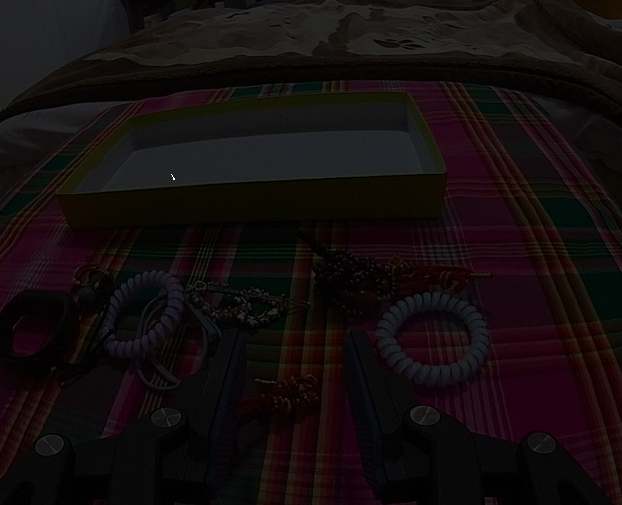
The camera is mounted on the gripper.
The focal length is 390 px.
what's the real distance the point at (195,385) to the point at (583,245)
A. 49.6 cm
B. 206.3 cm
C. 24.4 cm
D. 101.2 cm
C
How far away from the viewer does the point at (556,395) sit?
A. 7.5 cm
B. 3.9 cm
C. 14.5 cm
C
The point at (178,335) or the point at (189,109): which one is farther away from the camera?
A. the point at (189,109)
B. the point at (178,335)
A
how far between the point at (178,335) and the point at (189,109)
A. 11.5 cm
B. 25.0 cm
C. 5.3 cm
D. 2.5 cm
B
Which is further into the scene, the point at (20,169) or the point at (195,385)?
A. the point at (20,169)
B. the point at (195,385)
A
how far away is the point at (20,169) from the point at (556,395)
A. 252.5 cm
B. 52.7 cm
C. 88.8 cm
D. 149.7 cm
C
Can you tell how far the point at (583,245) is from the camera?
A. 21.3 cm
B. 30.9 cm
A
